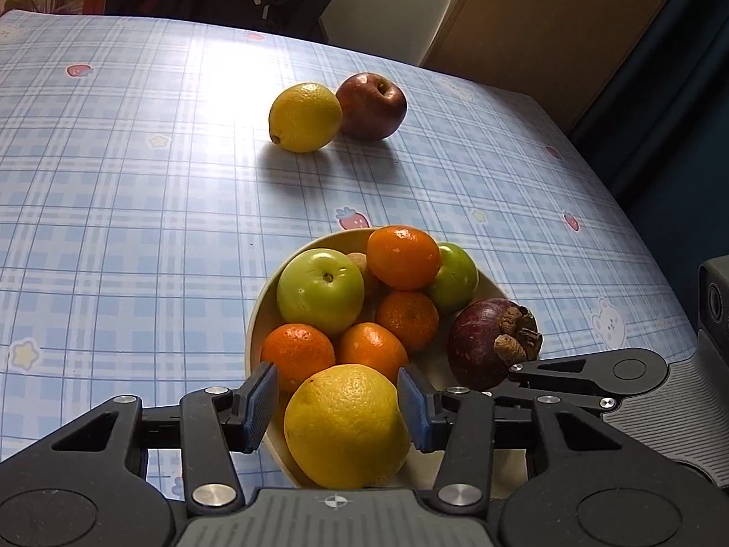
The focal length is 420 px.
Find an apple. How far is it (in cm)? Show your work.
Location: (319, 286)
Opposite edges: (279, 276), (363, 302)
Span in pixels = √((363 - 279)² + (302 - 276)²) = 88 px
True span ≈ 4.5 cm
Distance from the camera = focal length · true span / span in pixels = 420 · 4.5 / 88 = 21.5 cm
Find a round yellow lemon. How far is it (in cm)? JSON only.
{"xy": [306, 112], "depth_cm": 30.0}
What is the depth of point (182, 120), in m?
0.32
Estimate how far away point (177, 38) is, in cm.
39.5
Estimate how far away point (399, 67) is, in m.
0.52
